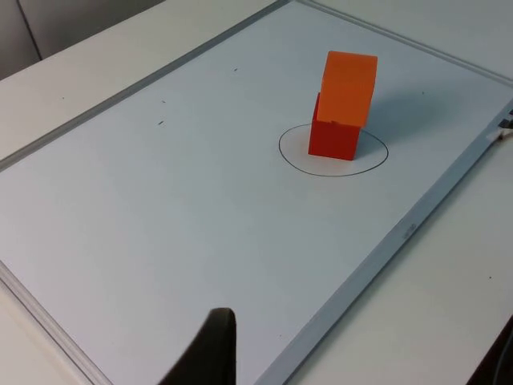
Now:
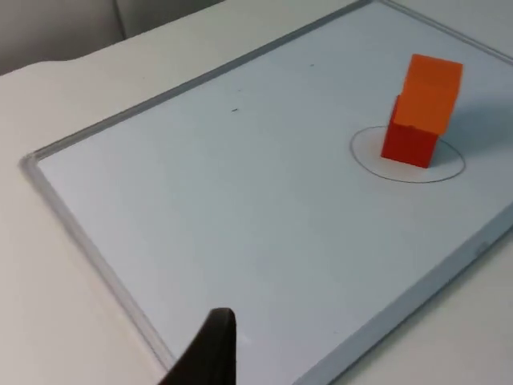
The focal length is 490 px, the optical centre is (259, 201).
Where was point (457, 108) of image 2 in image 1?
[376, 99]
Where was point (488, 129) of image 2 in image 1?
[407, 116]
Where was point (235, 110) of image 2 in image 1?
[161, 122]
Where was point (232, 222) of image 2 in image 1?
[169, 237]
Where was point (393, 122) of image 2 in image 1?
[316, 119]
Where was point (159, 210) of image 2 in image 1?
[91, 234]
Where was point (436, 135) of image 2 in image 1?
[358, 128]
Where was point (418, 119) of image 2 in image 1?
[338, 114]
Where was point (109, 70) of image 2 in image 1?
[25, 95]
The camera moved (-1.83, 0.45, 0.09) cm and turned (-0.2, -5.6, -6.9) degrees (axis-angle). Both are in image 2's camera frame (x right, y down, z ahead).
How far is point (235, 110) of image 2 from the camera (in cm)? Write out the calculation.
Same point in image 1: (161, 122)
Lens distortion: small
Corrected for the turn = (161, 122) rotated by (0.2, 5.6, 6.9) degrees = (220, 113)
Parallax in x = 220 - 235 = -15 px
Pixels from centre = 220 - 259 = -39 px
Depth = (focal length × move right - pixels from centre × move ahead) / parallax = (490 × (-1.83) - (-39) × 0.09) / (-15) = (-896.7 - (-3.51)) / (-15) = -893.19 / (-15) = 59.5 cm
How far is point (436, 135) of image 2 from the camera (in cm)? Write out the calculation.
Same point in image 1: (358, 128)
Lens distortion: small
Corrected for the turn = (358, 128) rotated by (0.2, 5.6, 6.9) degrees = (417, 140)
Parallax in x = 417 - 436 = -19 px
Pixels from centre = 417 - 259 = 158 px
Depth = (focal length × move right - pixels from centre × move ahead) / parallax = (490 × (-1.83) - 158 × 0.09) / (-19) = (-896.7 - 14.22) / (-19) = -910.92 / (-19) = 47.9 cm
